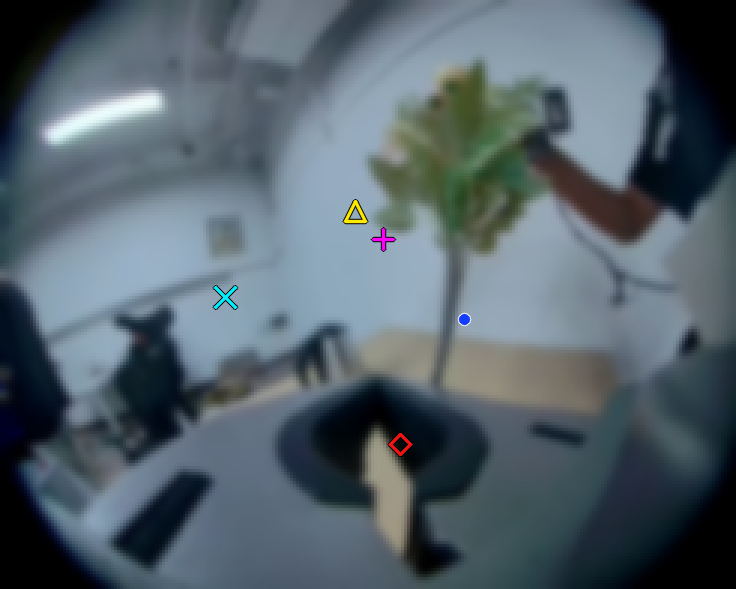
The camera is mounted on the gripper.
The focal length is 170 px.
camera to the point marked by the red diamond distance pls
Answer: Roughly 7.8 cm from the viewpoint.
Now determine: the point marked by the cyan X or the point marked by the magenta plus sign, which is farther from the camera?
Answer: The more distant is the point marked by the cyan X.
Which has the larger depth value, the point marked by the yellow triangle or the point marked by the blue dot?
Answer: That's the point marked by the yellow triangle.
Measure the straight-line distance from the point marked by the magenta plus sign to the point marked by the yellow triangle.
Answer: It's about 27.1 cm.
